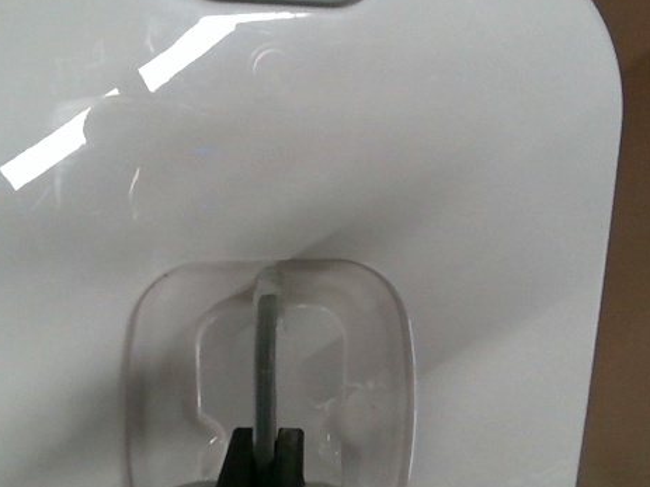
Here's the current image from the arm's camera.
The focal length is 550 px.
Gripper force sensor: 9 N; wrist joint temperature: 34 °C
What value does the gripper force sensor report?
9 N
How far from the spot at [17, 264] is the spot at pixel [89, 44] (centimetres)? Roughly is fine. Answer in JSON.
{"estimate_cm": 7}
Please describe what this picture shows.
A glossy white panel with rounded corners bears a clear, rounded plastic piece with a thin grey rod, and black gripper tips are visible at the bottom edge.
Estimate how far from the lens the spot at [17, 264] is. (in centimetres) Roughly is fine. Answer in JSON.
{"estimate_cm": 16}
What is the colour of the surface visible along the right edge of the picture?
Brown
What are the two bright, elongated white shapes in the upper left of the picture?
They are reflections of light on a glossy surface.
